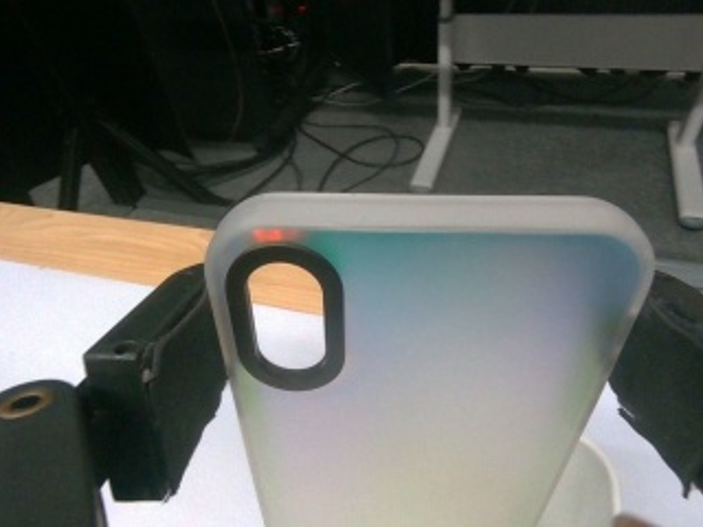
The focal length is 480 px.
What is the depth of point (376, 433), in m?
0.088
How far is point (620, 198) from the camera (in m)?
1.383
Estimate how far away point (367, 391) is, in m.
0.083
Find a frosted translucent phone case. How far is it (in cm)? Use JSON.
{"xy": [484, 288], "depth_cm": 7.2}
